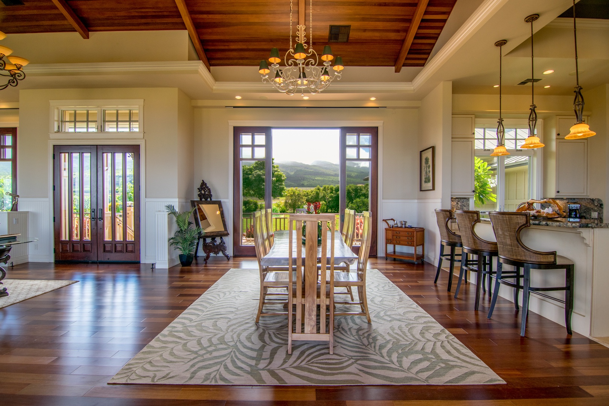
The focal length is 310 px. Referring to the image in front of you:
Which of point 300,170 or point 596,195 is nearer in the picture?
point 596,195

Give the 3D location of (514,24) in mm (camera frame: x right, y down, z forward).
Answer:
(2416, -2053, 3543)

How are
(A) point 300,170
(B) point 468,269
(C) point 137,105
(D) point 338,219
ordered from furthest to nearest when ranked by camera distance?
(A) point 300,170
(D) point 338,219
(C) point 137,105
(B) point 468,269

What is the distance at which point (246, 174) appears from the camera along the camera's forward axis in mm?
6418

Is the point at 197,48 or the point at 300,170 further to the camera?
the point at 300,170

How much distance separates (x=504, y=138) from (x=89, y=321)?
6.94 m

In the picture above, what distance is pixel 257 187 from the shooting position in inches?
251

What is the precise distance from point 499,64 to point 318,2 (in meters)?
2.79

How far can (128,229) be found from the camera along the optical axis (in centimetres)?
547

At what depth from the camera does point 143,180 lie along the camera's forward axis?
5.41 meters

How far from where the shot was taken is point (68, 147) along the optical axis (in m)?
5.48

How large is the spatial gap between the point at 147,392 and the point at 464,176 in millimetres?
5433

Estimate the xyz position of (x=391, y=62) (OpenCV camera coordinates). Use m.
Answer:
(1.50, -2.44, 5.35)

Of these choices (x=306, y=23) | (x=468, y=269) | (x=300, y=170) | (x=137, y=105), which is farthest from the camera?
(x=300, y=170)

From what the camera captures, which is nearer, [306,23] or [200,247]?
[306,23]

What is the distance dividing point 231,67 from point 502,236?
4.83m

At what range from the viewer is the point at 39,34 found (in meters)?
4.96

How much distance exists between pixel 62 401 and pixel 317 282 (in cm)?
164

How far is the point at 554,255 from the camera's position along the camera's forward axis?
8.48 ft

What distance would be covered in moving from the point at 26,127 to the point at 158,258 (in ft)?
11.0

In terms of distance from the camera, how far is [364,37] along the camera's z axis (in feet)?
15.9

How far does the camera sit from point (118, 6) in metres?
4.52

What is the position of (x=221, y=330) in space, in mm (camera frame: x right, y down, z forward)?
(-714, 1105, 2670)
